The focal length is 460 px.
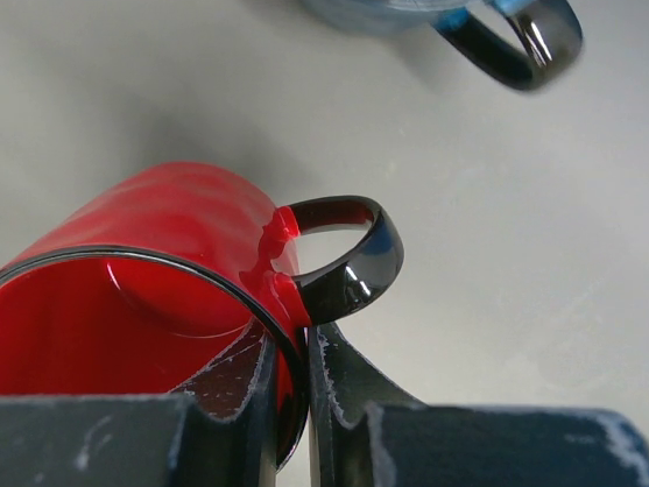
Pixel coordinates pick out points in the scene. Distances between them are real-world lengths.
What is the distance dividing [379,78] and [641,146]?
0.125 m

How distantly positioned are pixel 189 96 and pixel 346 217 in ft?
0.329

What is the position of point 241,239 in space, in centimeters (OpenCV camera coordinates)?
(-2.2, -0.1, 12.3)

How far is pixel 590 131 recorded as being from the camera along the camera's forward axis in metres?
0.209

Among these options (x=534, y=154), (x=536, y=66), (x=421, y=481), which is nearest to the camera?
(x=421, y=481)

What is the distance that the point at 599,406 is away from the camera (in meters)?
0.254

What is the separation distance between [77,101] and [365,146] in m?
0.128

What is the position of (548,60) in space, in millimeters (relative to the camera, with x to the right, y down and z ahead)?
(63, -51, 129)

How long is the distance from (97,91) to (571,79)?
20.6cm

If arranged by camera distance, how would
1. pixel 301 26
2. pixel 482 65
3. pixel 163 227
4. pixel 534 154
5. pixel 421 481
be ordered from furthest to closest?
pixel 534 154, pixel 301 26, pixel 482 65, pixel 163 227, pixel 421 481

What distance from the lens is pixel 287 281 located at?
0.367ft

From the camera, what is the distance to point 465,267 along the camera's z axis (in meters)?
0.226

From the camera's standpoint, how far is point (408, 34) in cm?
19.3

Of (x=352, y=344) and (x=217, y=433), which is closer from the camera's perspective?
(x=217, y=433)

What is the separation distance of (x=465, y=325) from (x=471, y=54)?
0.430 feet

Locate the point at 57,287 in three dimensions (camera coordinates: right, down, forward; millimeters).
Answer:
(-80, 13, 132)

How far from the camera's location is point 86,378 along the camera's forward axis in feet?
0.452

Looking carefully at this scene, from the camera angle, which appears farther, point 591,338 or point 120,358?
point 591,338

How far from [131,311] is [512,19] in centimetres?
15.1

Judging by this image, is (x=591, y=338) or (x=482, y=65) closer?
(x=482, y=65)

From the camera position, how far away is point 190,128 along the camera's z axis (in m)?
0.200

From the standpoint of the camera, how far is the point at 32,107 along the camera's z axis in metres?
0.194

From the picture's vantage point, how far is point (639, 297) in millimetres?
235
